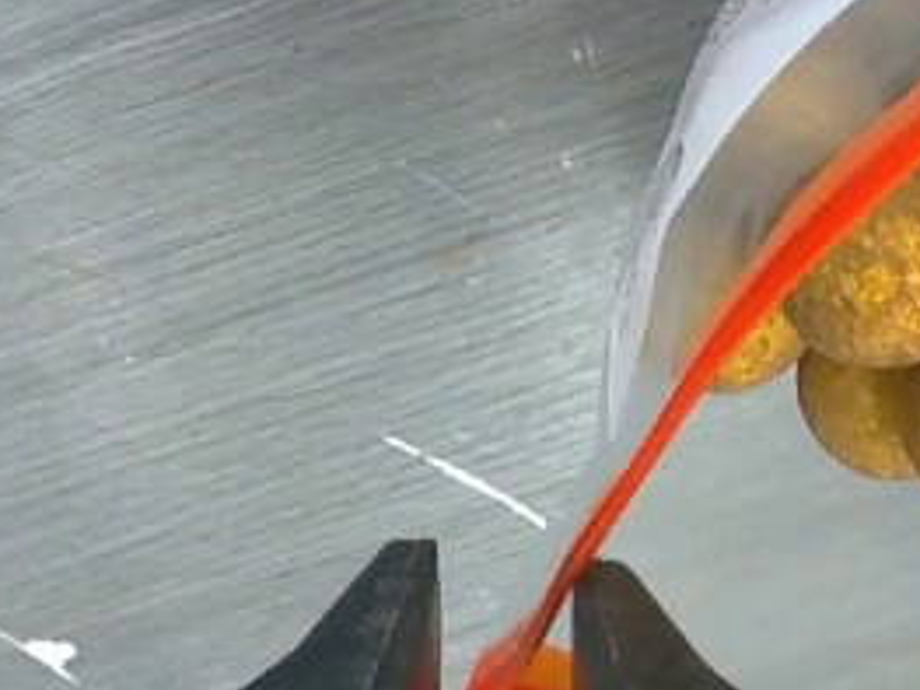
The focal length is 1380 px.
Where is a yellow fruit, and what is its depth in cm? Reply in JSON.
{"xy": [855, 411], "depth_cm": 17.2}
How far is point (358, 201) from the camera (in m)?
0.295
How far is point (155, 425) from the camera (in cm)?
30.8
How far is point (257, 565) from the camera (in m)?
0.320
